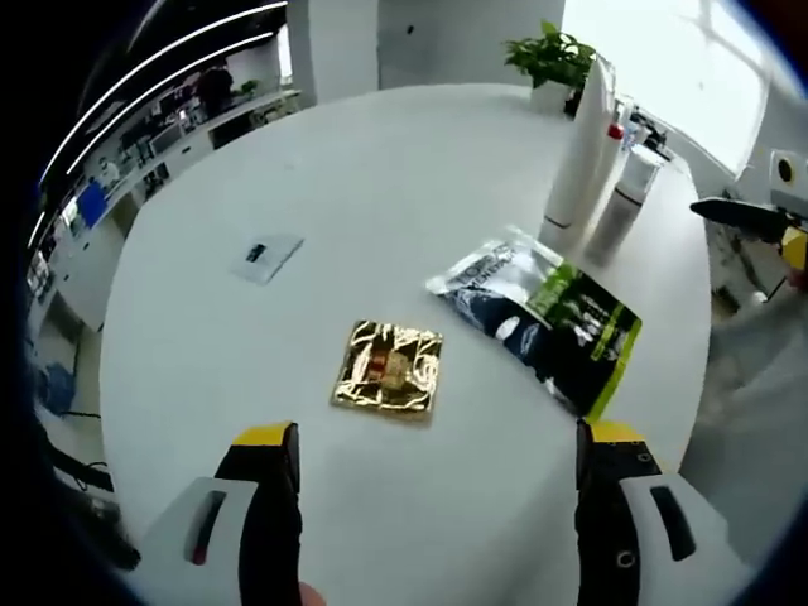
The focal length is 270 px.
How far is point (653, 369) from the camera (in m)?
0.161
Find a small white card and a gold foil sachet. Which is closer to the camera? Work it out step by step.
Small white card: at (259, 261), depth ≈ 22.2 cm
Gold foil sachet: at (388, 373), depth ≈ 16.5 cm
Depths: 16.5 < 22.2
Answer: gold foil sachet
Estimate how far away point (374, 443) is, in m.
0.140
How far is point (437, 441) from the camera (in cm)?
14.2
